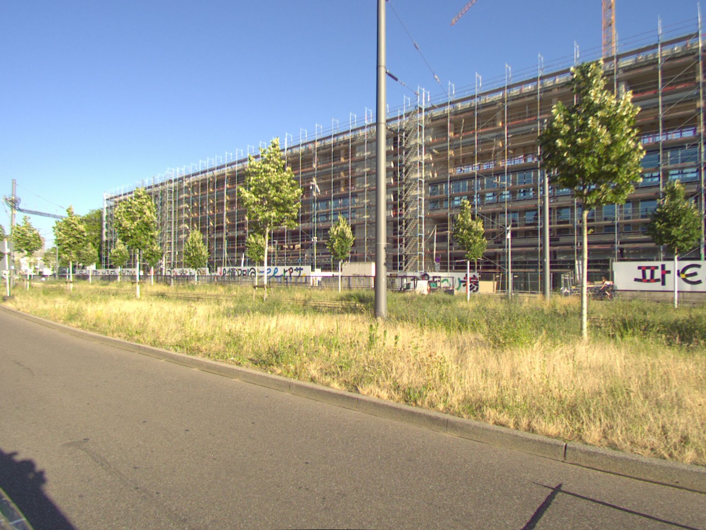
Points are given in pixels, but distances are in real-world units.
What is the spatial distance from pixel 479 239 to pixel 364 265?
24514 millimetres

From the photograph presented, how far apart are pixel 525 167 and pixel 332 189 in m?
30.5

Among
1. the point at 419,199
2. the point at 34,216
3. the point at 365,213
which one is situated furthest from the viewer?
the point at 365,213

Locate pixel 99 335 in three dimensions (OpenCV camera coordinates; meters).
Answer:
(-5.30, 1.44, 8.95)

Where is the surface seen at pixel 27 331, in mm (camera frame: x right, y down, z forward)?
(-8235, 1637, 10735)

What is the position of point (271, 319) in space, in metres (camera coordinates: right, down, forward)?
(-2.15, 1.41, 11.57)

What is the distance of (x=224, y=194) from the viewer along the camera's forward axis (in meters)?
77.7

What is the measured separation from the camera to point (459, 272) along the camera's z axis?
47.3m

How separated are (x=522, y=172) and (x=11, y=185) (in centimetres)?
4788

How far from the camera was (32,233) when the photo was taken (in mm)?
34174

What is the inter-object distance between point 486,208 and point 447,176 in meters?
5.91

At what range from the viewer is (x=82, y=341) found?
363 inches

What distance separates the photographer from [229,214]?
75.0 metres

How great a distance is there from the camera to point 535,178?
44.1 metres

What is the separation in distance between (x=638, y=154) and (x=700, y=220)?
16.2 meters

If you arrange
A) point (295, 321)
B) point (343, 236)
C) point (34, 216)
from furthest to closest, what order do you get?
point (34, 216) → point (343, 236) → point (295, 321)

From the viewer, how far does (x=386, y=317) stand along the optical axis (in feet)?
36.9

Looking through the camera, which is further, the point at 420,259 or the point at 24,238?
the point at 420,259

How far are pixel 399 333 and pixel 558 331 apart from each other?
325 centimetres

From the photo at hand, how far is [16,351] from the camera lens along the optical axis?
8040 mm

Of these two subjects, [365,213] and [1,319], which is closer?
[1,319]

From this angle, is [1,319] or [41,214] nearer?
[1,319]

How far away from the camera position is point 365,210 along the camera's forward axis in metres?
57.4
